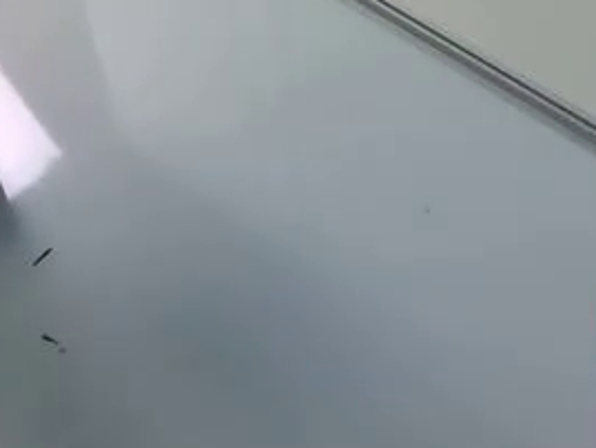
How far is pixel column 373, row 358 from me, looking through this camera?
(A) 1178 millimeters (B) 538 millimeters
B

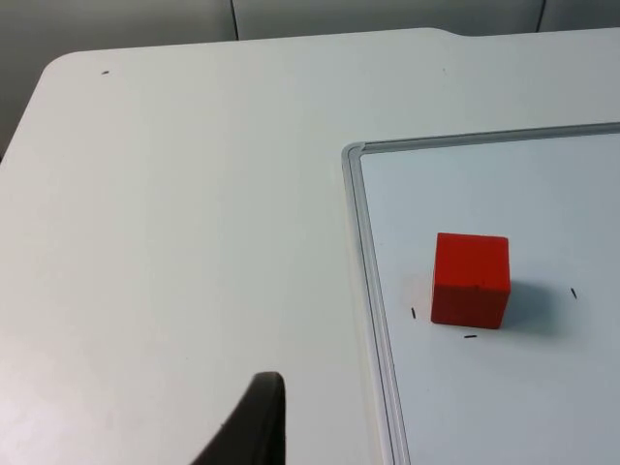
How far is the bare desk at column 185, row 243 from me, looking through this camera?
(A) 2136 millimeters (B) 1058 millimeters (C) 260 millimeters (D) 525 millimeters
D

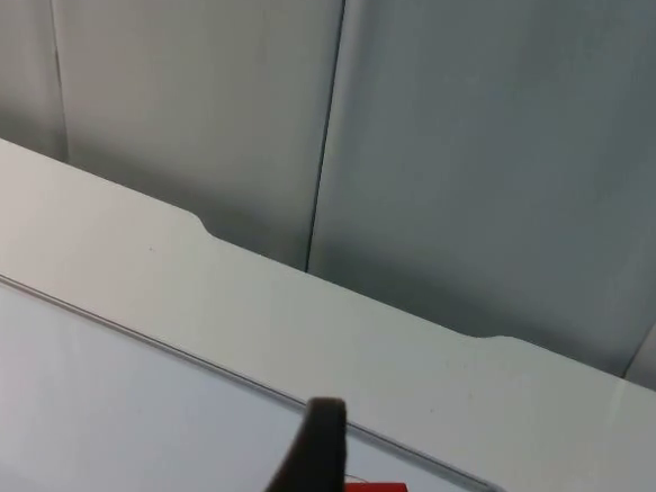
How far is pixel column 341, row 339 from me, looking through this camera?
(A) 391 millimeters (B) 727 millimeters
B

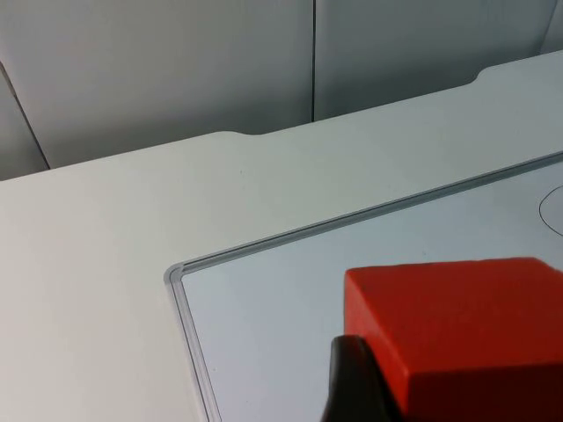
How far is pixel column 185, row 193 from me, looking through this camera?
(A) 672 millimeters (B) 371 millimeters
A

